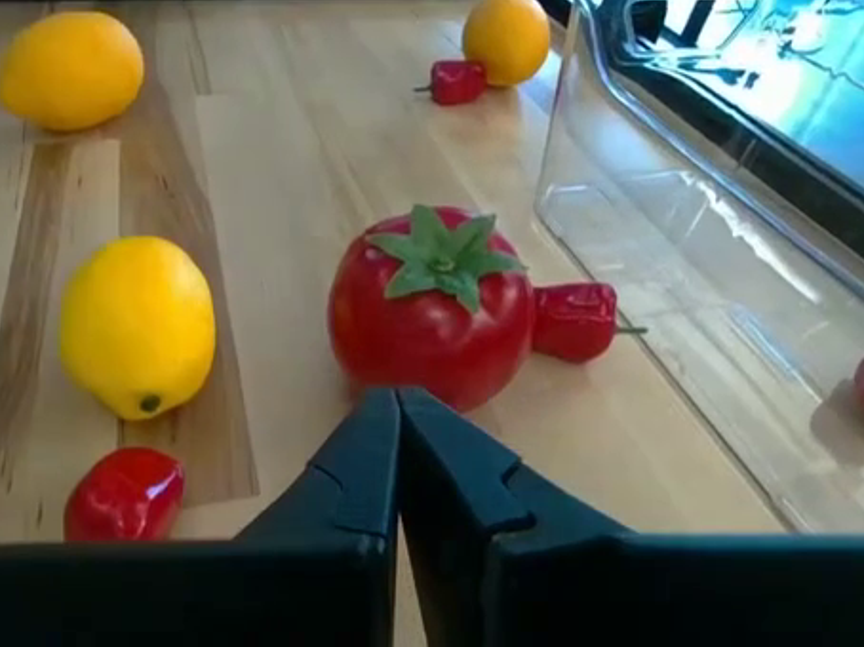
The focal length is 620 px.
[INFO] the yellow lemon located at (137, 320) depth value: 19.3 cm
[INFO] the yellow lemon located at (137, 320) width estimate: 4.8 cm
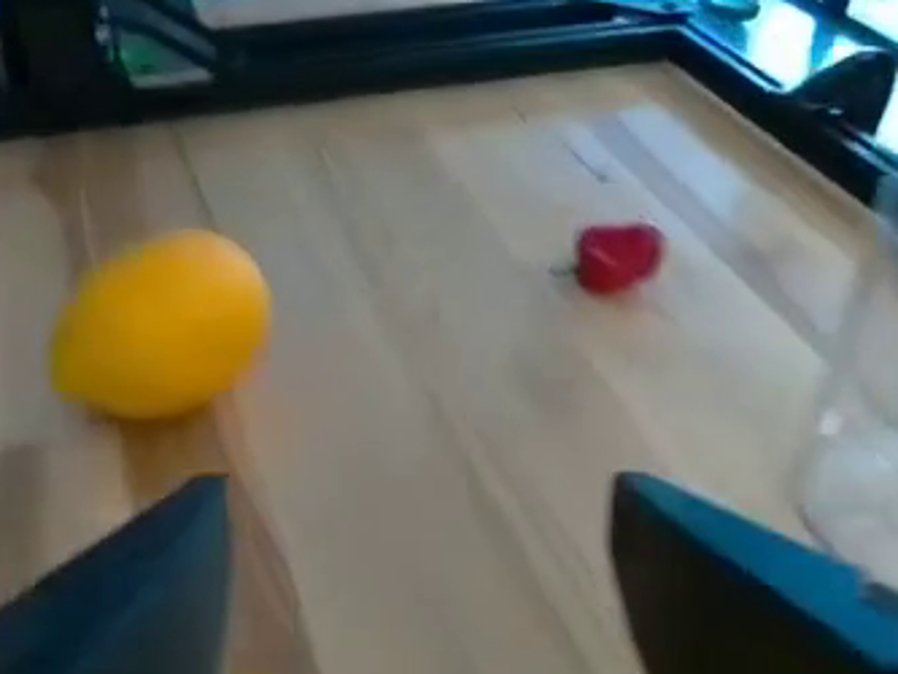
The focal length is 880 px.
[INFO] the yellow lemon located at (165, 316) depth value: 28.5 cm
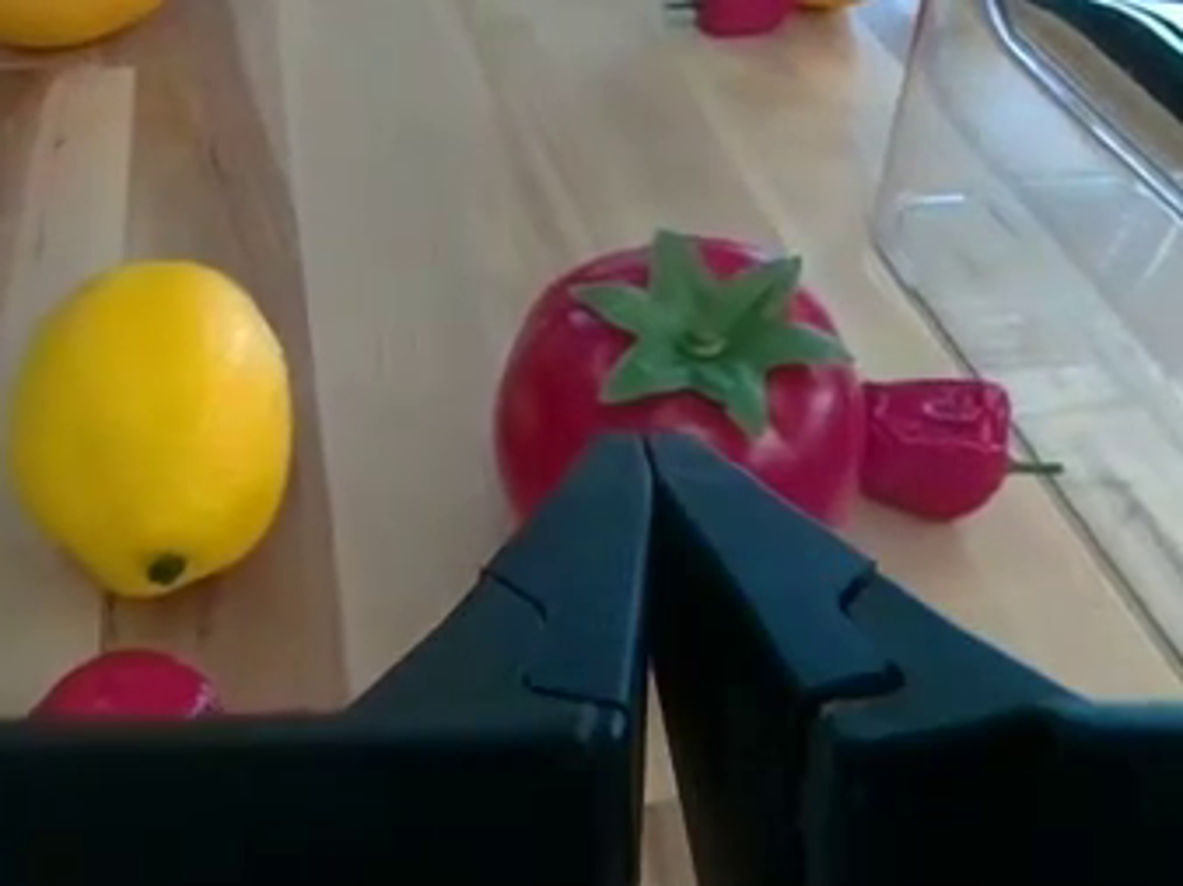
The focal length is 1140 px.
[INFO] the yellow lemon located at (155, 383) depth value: 19.9 cm
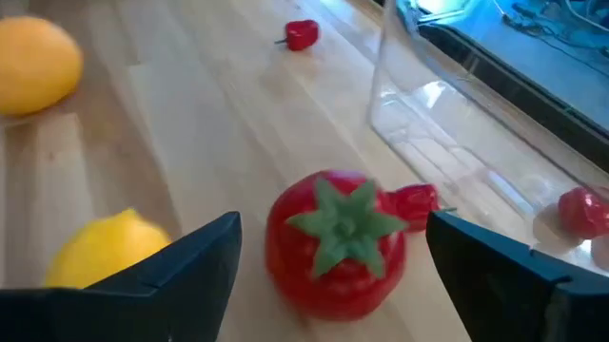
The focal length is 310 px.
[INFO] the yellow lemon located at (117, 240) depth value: 13.5 cm
